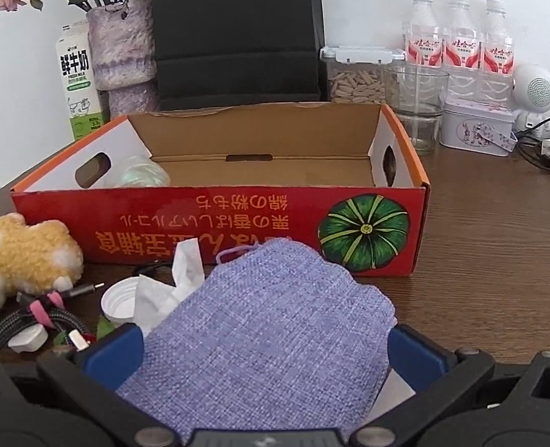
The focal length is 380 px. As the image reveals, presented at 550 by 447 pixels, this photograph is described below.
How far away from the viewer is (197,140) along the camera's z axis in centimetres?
46.5

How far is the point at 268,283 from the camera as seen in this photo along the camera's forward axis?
18.3 cm

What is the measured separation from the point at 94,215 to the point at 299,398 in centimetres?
20.9

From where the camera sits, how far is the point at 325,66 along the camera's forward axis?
0.497 meters

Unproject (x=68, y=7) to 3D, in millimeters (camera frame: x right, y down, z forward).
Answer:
(-433, -464, 612)

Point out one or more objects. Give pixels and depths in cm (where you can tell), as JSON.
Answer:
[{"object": "coiled cable", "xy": [29, 320]}, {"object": "crumpled tissue", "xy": [180, 281], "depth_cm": 19.5}, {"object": "red cardboard box", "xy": [215, 216], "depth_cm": 24.6}, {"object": "purple cloth pouch", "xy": [266, 327], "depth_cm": 16.1}, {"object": "yellow-and-white plush sheep", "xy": [18, 262], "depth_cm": 22.6}, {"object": "seed jar", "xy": [359, 75], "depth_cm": 48.6}]

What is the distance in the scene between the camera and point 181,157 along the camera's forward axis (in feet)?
1.569

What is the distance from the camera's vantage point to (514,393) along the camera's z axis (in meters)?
0.062

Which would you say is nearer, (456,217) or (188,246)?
(188,246)

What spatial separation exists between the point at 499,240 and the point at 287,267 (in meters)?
0.208

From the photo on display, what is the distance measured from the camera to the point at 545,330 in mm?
194

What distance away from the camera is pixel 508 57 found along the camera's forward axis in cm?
46.0

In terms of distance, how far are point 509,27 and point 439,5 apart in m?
0.134

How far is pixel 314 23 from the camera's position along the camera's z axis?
1.493 ft

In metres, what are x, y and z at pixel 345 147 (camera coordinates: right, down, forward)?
(0.084, -0.091, 0.439)

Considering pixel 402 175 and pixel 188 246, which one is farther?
pixel 402 175

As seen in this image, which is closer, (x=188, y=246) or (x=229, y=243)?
(x=188, y=246)

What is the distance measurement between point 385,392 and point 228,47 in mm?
505
